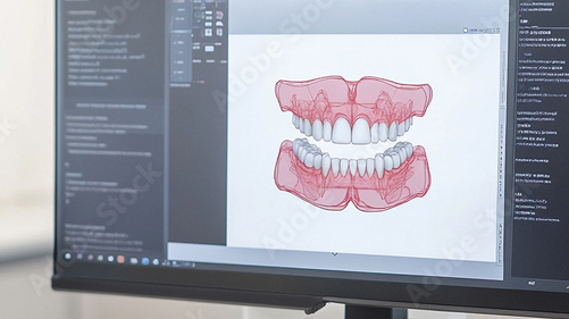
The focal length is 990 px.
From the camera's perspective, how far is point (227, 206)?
111 centimetres

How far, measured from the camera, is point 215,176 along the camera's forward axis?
111 cm

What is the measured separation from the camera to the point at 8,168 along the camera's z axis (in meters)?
2.56

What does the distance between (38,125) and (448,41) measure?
1801 mm

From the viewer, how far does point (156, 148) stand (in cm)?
113

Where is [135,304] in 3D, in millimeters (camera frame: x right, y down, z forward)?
(-309, 303, 2052)

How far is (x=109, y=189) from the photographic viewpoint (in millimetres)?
1143

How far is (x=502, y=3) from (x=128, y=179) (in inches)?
17.7

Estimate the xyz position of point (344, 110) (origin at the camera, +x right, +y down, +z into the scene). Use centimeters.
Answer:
(6, -5, 107)

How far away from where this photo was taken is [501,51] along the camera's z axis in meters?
1.02

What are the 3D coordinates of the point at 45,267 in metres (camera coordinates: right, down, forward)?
(-0.57, 0.26, 2.35)

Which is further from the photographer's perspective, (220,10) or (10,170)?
(10,170)

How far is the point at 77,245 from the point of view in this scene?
1.16 m

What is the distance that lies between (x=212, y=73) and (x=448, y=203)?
0.29 meters

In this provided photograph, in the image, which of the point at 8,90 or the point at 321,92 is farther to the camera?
the point at 8,90

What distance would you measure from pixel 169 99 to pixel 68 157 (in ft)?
0.48

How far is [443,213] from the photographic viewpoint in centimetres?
105

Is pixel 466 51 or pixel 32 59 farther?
pixel 32 59

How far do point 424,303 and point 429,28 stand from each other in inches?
11.2

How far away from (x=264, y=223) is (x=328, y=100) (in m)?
0.15

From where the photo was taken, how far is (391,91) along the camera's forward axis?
3.46ft
